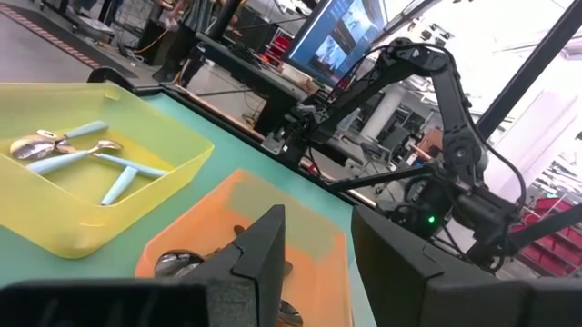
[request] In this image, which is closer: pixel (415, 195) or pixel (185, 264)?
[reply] Pixel (185, 264)
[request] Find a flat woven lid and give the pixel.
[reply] No flat woven lid in this image
